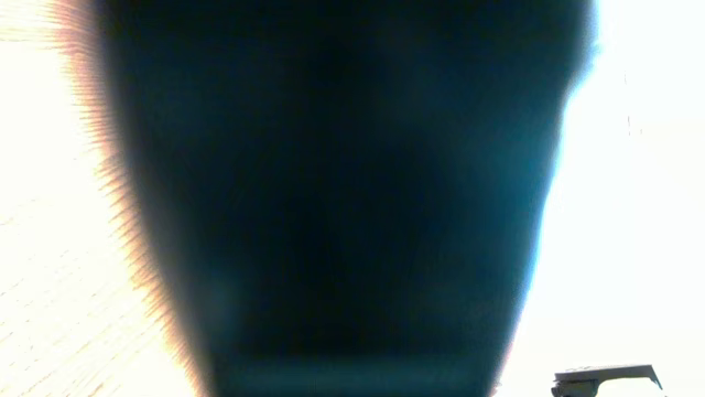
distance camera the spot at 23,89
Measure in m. Maybe 0.256 metres.
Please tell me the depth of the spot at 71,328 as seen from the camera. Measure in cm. 24.2 centimetres.
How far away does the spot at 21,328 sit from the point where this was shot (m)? It's about 0.214 metres away.
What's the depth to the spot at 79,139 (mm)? 290 millimetres or so.
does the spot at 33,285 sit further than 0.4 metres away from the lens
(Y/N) N.
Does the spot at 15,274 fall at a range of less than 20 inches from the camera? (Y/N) Y.
